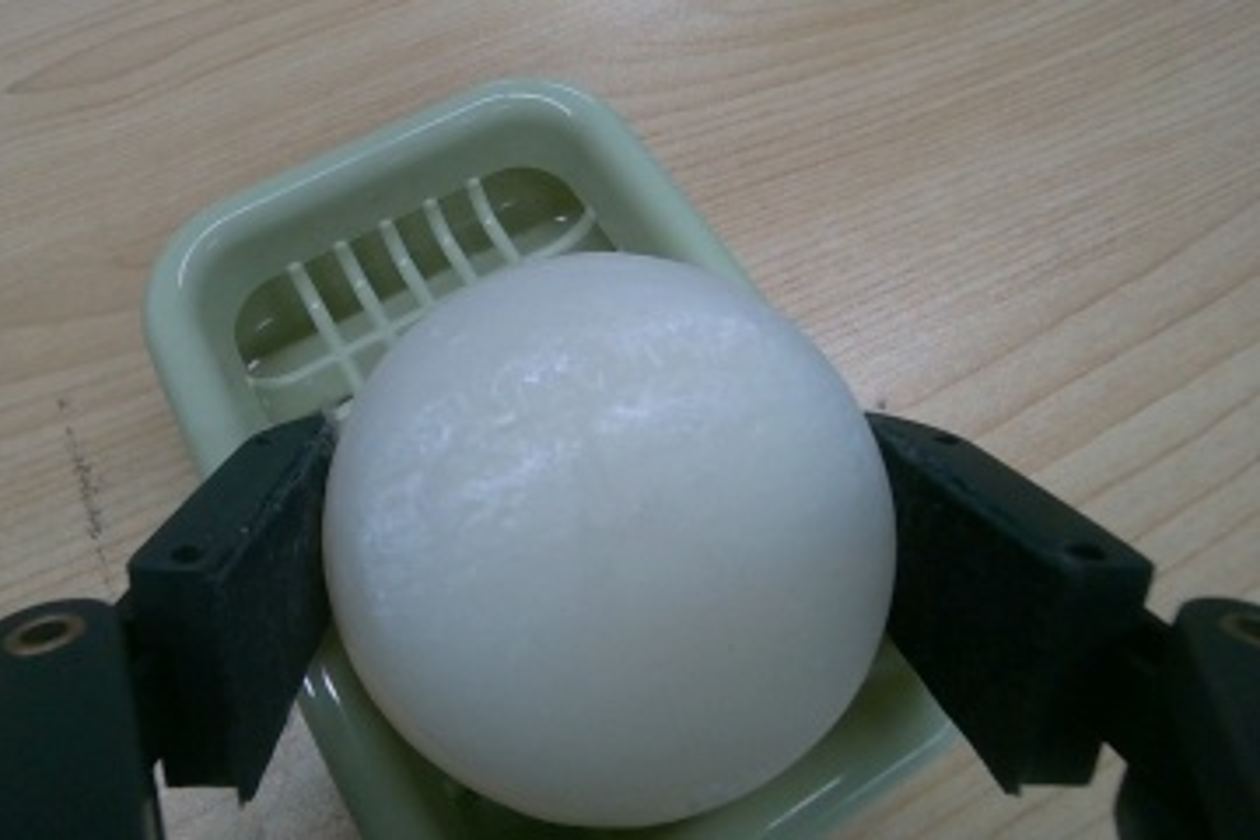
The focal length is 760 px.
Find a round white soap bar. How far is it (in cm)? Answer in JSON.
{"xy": [607, 526], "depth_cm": 7.0}
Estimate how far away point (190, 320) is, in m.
0.116
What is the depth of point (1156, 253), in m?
0.156
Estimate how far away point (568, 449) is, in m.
0.072
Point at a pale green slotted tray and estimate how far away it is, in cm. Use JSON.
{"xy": [509, 180], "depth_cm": 13.8}
